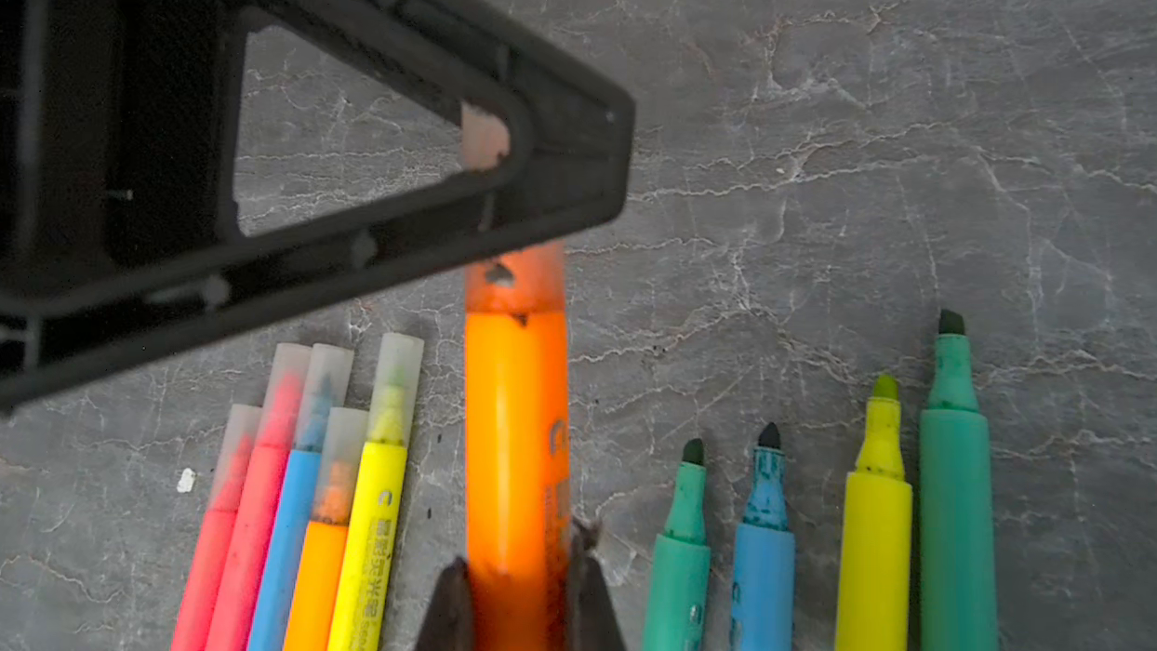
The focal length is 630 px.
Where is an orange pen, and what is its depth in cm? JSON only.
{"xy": [514, 338], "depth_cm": 8.3}
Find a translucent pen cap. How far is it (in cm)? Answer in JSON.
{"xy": [403, 350], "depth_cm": 22.2}
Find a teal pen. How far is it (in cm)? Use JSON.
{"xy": [961, 636], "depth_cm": 14.6}
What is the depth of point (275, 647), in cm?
20.1
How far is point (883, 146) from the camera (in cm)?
20.0
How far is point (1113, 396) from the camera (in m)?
0.161
